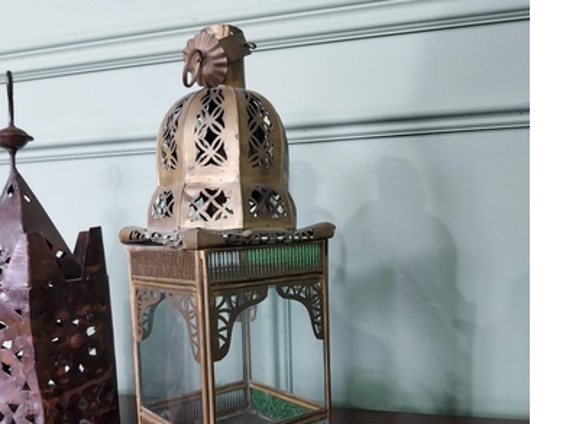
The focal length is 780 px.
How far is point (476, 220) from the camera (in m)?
0.86
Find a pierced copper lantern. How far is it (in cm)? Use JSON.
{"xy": [229, 307], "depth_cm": 64.9}
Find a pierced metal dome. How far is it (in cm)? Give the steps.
Location: (220, 146)
Endpoints: (216, 25), (223, 229)
Span in pixels = √((223 − 216)² + (229 − 25)²) = 204 px
Physical span ≈ 17.8 cm
Depth = focal length × physical span / span in pixels = 780 × 17.8 / 204 = 68.1 cm
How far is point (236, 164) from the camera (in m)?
0.67
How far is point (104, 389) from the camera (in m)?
0.82
